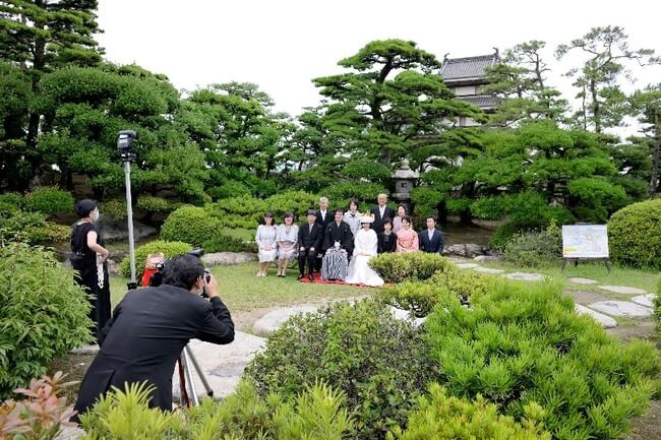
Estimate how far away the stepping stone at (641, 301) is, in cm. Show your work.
Edge pixels: (631, 298), (653, 305)
True span ~ 35.3 cm
Apparent span = sqrt((653 - 631)**2 + (305 - 298)**2) = 23 px
Focal length ~ 470 px
Distance from the camera = focal length * true span / apparent span = 470 * 35.3 / 23 = 721.3 cm
